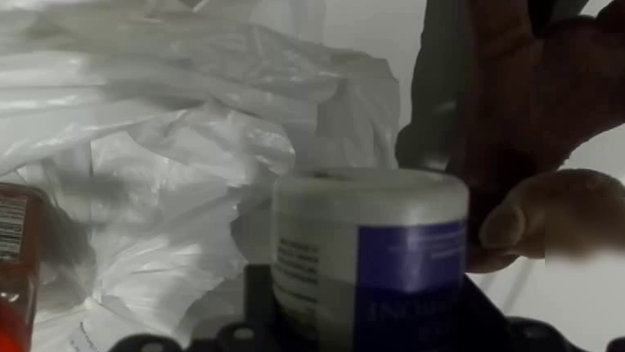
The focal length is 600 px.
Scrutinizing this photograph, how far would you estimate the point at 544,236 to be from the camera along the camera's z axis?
272 mm

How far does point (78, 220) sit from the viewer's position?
270 millimetres

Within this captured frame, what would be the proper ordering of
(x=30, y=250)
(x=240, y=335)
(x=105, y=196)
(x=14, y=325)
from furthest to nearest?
1. (x=105, y=196)
2. (x=30, y=250)
3. (x=14, y=325)
4. (x=240, y=335)

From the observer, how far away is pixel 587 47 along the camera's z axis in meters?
0.27

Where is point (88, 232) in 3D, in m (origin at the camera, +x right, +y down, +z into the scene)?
(-0.106, 0.027, 0.274)

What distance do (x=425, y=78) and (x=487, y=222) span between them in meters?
0.08

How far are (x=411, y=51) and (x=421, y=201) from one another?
0.19m

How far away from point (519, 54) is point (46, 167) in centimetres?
21.3

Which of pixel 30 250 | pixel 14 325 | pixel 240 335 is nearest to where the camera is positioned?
pixel 240 335

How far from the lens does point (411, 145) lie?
0.33m

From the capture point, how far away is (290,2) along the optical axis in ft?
0.90

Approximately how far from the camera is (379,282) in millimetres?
132

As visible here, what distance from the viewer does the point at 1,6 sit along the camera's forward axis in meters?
0.23

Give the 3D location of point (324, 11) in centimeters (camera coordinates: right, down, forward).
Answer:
(0.5, -7.5, 28.4)

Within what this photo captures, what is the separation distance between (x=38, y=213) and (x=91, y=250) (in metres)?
0.04

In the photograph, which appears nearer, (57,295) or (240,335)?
(240,335)

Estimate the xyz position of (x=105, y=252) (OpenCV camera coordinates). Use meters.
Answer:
(-0.100, 0.037, 0.280)

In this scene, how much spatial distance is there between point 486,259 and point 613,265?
0.577 ft

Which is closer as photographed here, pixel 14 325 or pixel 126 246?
pixel 14 325

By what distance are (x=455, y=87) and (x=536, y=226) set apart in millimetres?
86

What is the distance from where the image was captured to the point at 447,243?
13.8cm

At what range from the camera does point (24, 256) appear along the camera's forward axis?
214 mm

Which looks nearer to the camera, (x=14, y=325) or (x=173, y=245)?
(x=14, y=325)
